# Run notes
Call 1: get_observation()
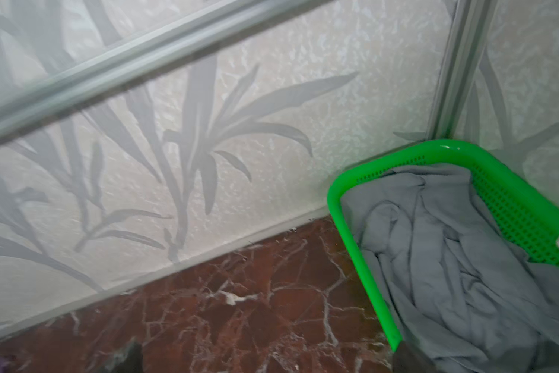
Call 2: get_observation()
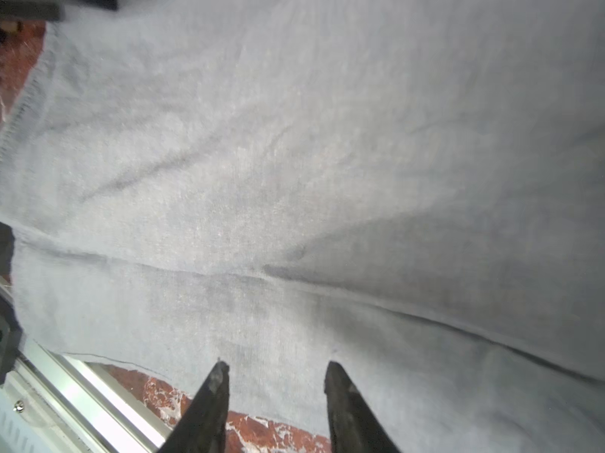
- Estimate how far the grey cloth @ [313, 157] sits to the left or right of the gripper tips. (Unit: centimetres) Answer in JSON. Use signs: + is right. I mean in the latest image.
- {"right_cm": 2.3}
